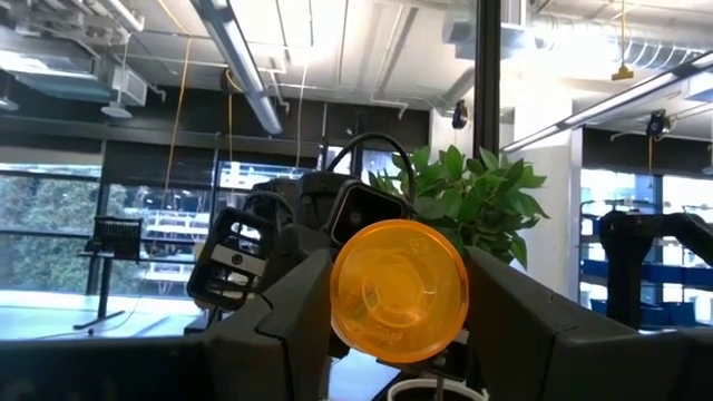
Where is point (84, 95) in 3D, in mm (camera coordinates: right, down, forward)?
(-3154, -1241, 4075)

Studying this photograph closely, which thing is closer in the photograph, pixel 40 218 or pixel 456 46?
pixel 456 46

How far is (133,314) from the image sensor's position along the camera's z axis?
3.742m

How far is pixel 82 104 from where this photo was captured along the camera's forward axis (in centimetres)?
431.0

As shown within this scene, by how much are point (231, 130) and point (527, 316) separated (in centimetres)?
483.1

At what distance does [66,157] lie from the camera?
422.0cm

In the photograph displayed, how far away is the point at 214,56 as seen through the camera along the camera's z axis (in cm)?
387.1

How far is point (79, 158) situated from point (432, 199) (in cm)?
515.5

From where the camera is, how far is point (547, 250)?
157.13 inches

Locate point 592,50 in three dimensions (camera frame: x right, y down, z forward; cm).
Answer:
(196.3, -129.7, 302.1)

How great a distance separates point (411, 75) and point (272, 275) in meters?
4.157

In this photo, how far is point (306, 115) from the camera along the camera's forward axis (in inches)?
182.95

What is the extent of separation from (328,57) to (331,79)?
407mm

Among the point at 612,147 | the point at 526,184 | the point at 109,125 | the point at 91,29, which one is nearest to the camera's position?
the point at 526,184

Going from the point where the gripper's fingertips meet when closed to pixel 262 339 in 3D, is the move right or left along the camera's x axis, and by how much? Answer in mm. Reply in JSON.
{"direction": "left", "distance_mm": 26}

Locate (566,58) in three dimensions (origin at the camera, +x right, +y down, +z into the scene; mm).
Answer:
(1854, -1307, 3212)

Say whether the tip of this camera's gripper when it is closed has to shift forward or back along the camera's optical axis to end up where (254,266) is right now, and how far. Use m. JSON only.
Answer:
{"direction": "forward", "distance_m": 0.110}

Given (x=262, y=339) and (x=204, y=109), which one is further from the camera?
(x=204, y=109)

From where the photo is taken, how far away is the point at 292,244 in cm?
20.6

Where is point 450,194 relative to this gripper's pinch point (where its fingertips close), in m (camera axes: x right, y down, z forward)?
(0.092, -0.030, 0.298)

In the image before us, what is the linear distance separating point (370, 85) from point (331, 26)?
1.054m

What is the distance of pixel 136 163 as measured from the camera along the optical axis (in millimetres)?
4303

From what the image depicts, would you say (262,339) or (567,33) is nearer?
(262,339)

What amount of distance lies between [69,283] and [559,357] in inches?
205.56

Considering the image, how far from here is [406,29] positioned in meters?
3.311

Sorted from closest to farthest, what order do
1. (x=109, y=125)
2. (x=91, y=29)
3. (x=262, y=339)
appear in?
(x=262, y=339), (x=91, y=29), (x=109, y=125)

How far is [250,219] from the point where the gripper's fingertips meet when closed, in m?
0.139
